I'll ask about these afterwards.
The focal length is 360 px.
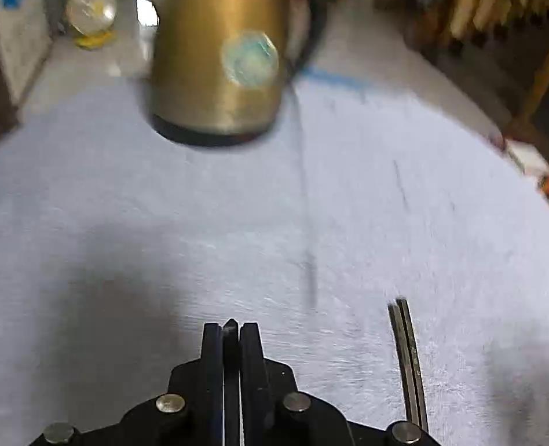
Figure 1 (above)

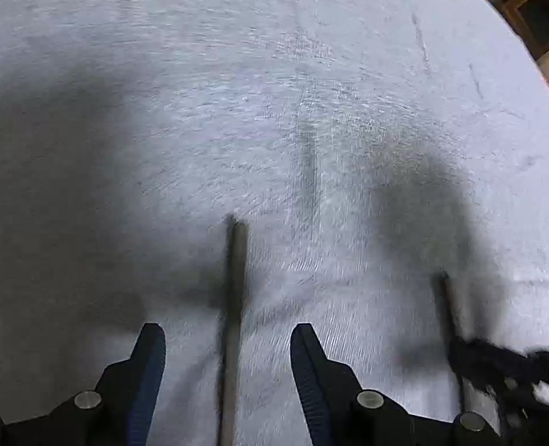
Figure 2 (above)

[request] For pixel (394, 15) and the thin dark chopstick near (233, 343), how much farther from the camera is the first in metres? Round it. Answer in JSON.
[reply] {"result_m": 0.12}
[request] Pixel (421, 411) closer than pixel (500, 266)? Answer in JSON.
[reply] {"result": true}
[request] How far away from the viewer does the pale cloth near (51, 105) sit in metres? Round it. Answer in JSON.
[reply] {"result_m": 0.18}
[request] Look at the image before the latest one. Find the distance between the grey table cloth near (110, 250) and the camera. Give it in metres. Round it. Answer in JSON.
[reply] {"result_m": 0.30}
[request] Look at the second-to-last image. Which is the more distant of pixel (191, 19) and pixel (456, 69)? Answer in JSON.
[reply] {"result": "pixel (456, 69)"}
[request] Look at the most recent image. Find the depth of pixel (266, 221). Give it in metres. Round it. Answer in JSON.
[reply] {"result_m": 0.21}
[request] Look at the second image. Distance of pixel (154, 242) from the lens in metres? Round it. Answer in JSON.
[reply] {"result_m": 0.18}
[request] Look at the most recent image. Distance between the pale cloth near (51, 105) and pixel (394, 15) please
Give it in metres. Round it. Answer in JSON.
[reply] {"result_m": 0.32}
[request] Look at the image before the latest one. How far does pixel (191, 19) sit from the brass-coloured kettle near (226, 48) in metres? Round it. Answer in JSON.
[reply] {"result_m": 0.05}
